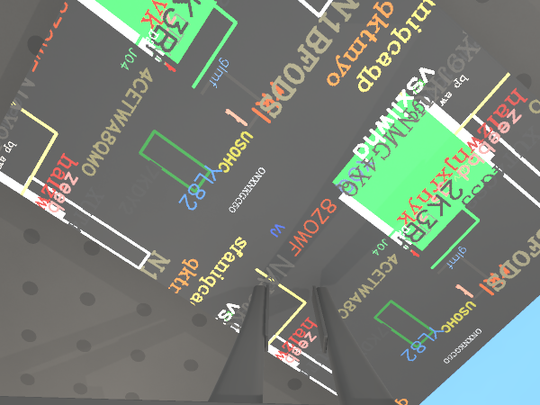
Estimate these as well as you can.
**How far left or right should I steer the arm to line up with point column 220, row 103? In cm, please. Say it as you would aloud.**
three centimetres to the left

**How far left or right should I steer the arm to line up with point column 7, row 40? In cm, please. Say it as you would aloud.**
twelve centimetres to the left

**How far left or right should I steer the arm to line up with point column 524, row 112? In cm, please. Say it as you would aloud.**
nine centimetres to the right

